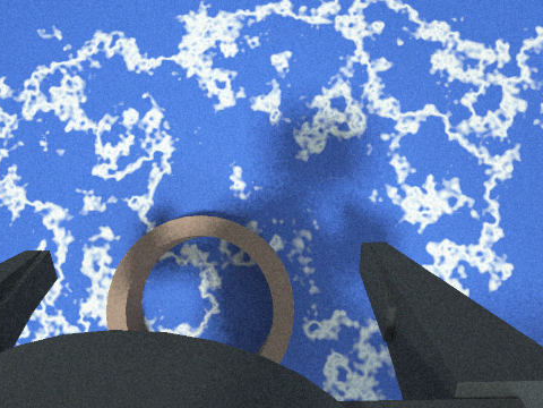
Question: Say the depth of the point at 115,244. Give it in cm. Tell me briefly.
Answer: The point at 115,244 sits about 24.3 cm away.

Question: How far is the point at 283,158 from where the picture was taken in cm? Tell me briefly.
Answer: I'd estimate 24.3 cm.

Question: What's the camera depth reading for the point at 20,215 in cm? Tell me briefly.
Answer: It's 24.7 cm away.

Question: camera to the point at 59,214 distance pls
Give it in cm. Tell me briefly.
Answer: I'd say 24.6 cm.

Question: From the camera, how far is the point at 515,115 in cm? Tell me briefly.
Answer: The camera is 23.9 cm from the point at 515,115.

Question: Estimate depth: the point at 455,212. Give it in cm. Tell me briefly.
Answer: Roughly 23.6 cm.

